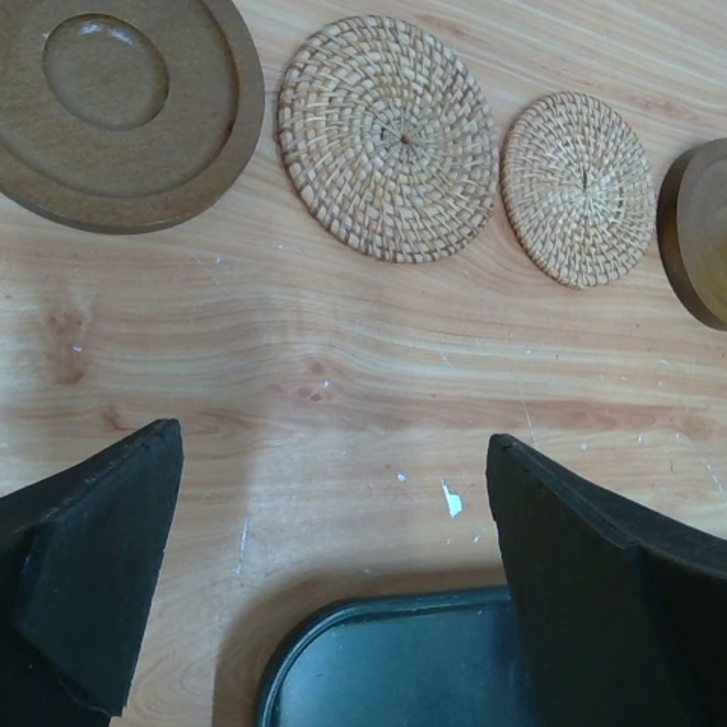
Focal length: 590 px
The horizontal offset in the image from the tool tip to the coaster at 388,137 is 2cm to the right.
The estimated depth of the coaster at 388,137 from the camera is 25cm.
